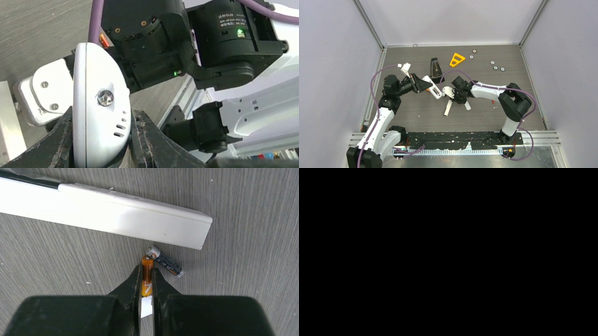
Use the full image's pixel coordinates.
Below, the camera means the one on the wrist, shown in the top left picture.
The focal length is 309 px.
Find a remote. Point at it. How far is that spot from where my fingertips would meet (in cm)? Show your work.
Where the fingertips would meet: pixel (107, 112), depth ≈ 14.9 cm
Remote: pixel (93, 115), depth ≈ 9.6 cm
Forward = object depth - fingertip depth = 9.6 - 14.9 = -5.3 cm
Right of the fingertips ≈ -0.3 cm
Down from the fingertips ≈ -0.5 cm
Total distance = sqrt(forward^2 + right^2 + down^2) = sqrt((-5.3)^2 + (-0.3)^2 + (-0.5)^2) = 5.3 cm
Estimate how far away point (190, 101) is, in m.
0.807
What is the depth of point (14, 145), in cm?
34.7
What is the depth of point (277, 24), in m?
0.292
